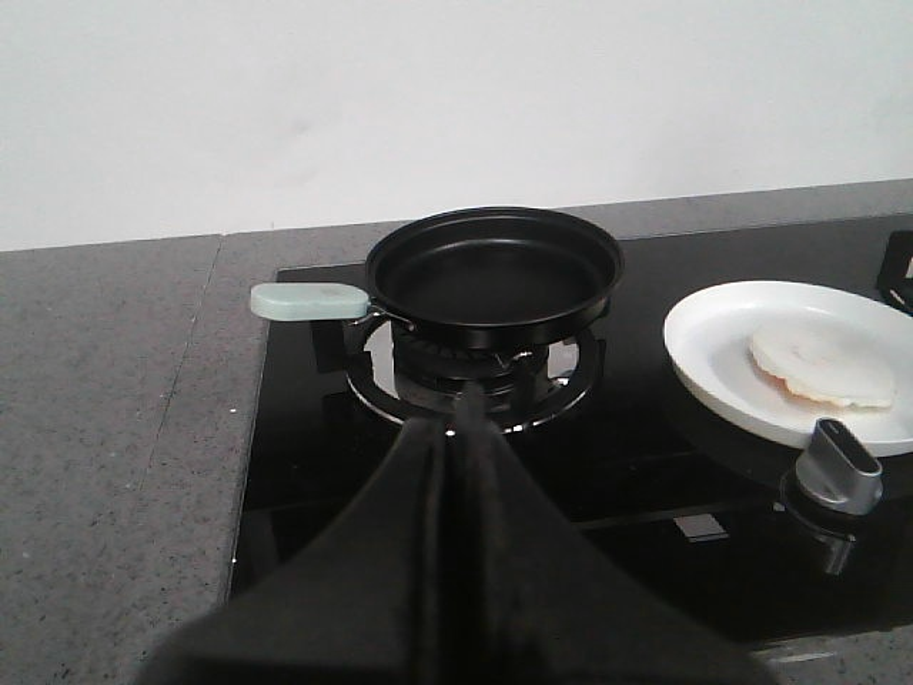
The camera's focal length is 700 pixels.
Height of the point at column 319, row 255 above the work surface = 0 cm
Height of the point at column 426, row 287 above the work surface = 6 cm
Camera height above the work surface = 29 cm
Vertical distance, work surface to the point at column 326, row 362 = 3 cm
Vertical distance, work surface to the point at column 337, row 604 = 24 cm
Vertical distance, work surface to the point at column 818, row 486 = 2 cm
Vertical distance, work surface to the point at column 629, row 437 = 0 cm
